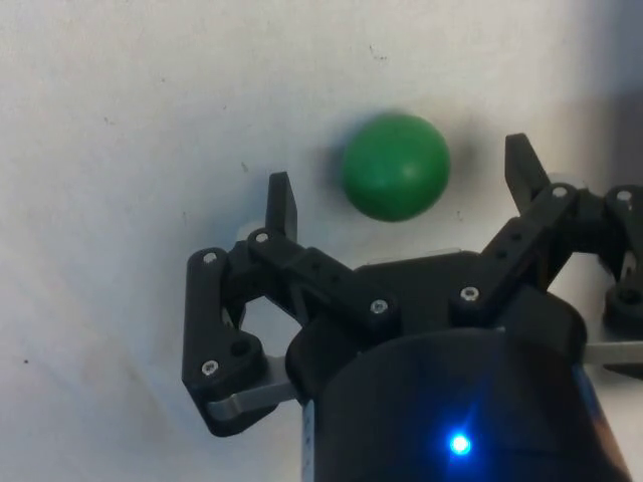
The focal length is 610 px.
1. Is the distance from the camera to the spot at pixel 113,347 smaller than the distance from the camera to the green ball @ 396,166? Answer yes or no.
no
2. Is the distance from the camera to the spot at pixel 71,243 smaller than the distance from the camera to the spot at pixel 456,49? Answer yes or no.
no
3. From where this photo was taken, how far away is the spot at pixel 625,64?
The spot at pixel 625,64 sits about 9.8 in away.
